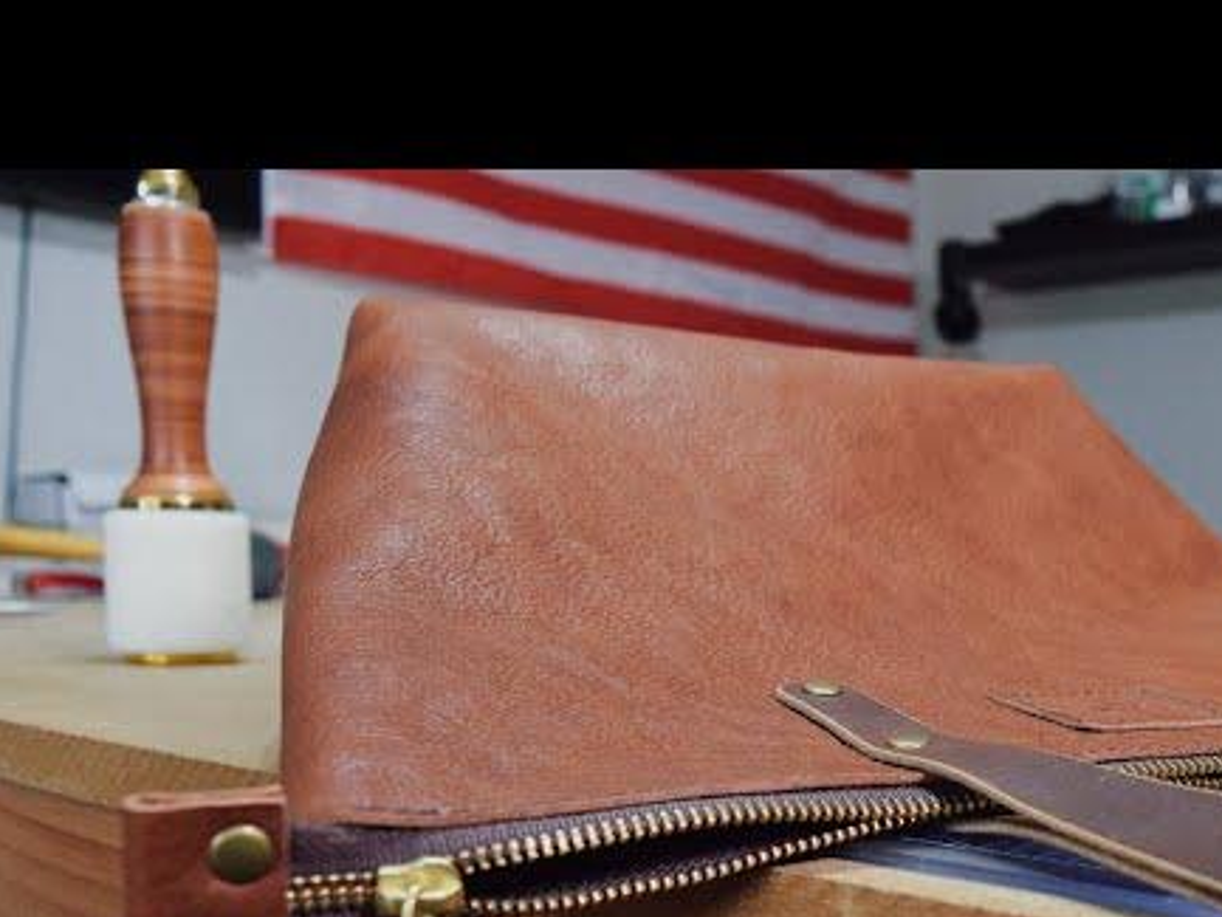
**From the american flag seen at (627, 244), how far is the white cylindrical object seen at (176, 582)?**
Just about 1.09 metres.

